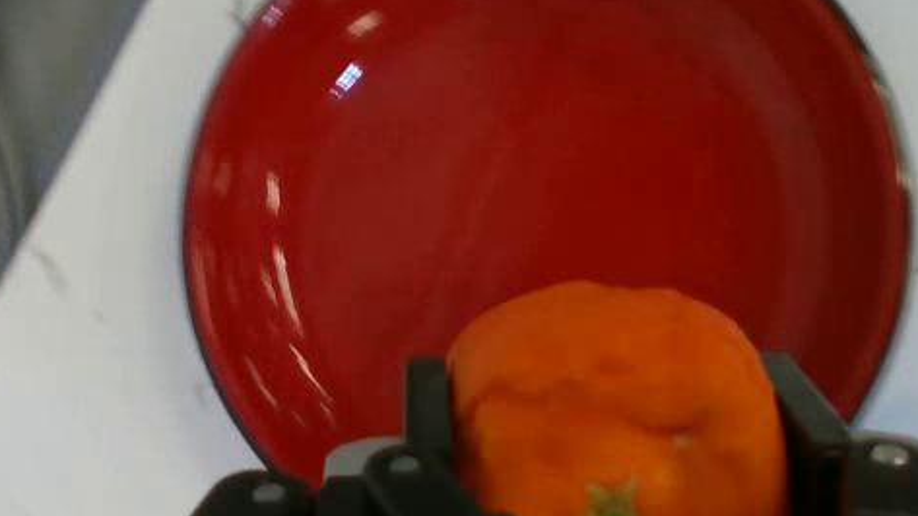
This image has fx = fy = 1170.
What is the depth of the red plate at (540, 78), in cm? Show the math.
True size ≈ 24.1 cm
Opposite edges: (187, 205), (888, 116)
Size in pixels = √((888 − 187)² + (205 − 116)²) = 707 px
Depth = focal length × true size / size in pixels = 1170 × 24.1 / 707 = 39.9 cm
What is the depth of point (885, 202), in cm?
37.5
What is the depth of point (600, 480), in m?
0.148
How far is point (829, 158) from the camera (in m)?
0.392
